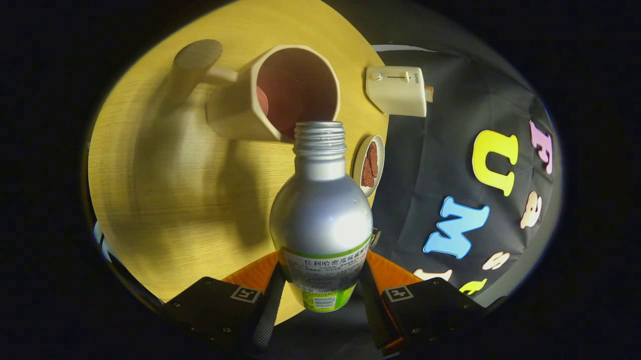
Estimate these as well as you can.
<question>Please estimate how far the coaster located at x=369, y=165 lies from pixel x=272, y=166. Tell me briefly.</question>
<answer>distance from the coaster located at x=369, y=165 to pixel x=272, y=166 is roughly 33.6 cm</answer>
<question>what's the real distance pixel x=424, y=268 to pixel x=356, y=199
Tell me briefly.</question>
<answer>The Euclidean distance from pixel x=424, y=268 to pixel x=356, y=199 measures 90.0 cm.</answer>
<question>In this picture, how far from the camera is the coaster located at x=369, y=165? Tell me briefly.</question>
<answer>The camera sees the coaster located at x=369, y=165 at a depth of 48.8 cm.</answer>
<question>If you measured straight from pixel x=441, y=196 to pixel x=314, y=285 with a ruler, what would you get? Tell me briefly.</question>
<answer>Pixel x=441, y=196 and pixel x=314, y=285 sit about 74.7 cm from each other.</answer>
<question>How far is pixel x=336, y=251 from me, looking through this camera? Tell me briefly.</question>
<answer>From the viewpoint of this photo, pixel x=336, y=251 is 7.8 cm away.</answer>
